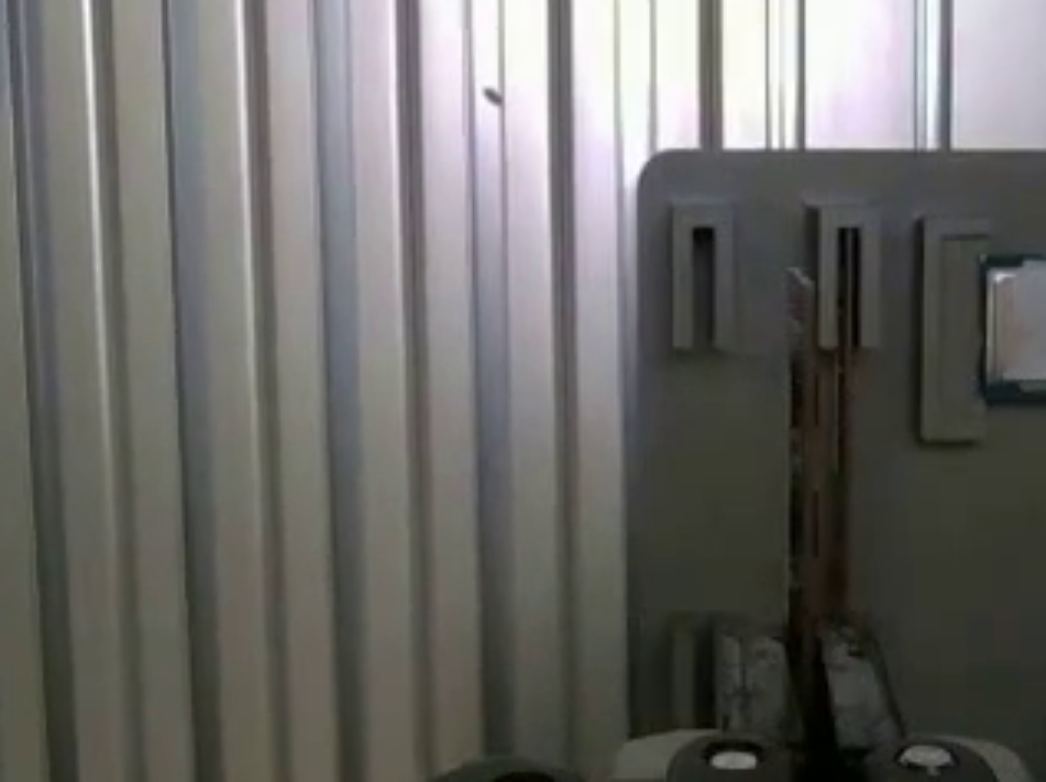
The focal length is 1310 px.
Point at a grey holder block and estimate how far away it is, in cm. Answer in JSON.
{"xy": [955, 242], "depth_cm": 33.3}
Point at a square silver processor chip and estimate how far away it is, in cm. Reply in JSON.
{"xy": [1044, 301], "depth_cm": 33.1}
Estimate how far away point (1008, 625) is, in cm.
35.1
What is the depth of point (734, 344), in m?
0.340
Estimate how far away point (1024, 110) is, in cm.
34.6
